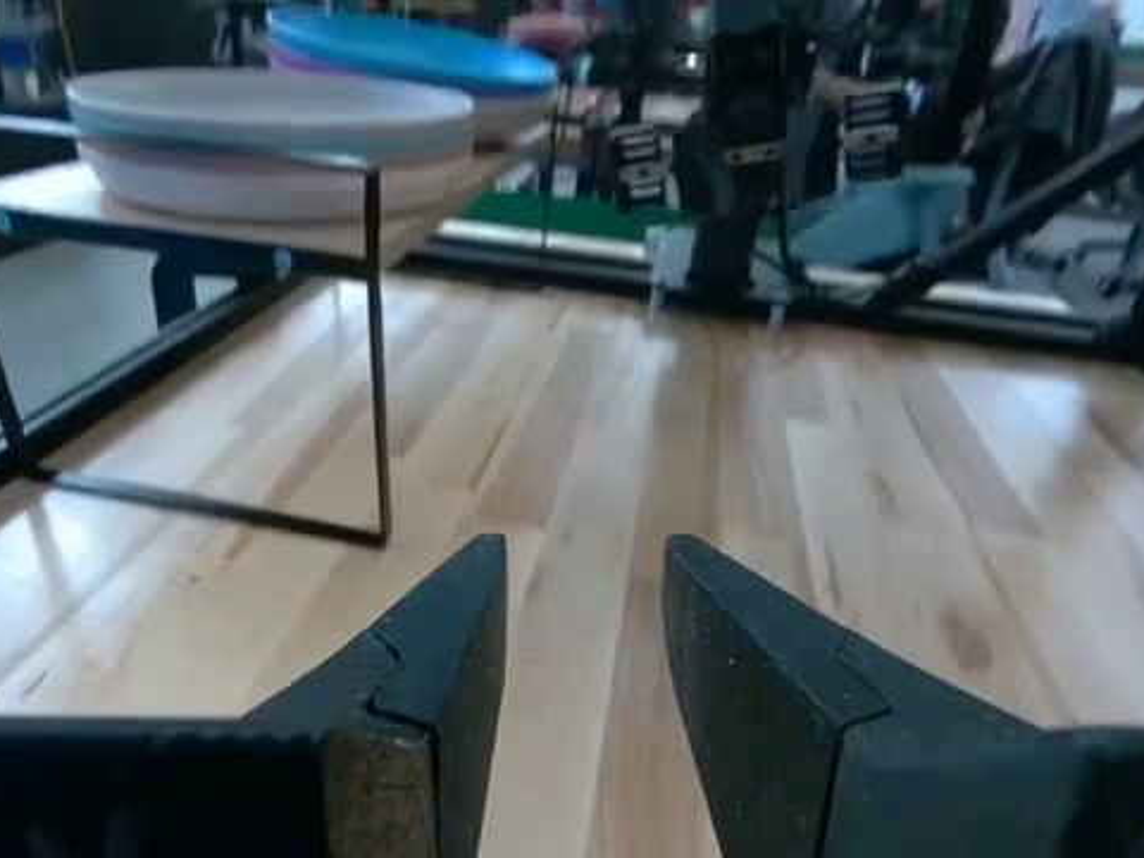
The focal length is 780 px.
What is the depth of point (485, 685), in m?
0.080
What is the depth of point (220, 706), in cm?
28.5
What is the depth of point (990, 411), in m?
0.554
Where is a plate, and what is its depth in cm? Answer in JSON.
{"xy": [120, 103], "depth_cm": 30.2}
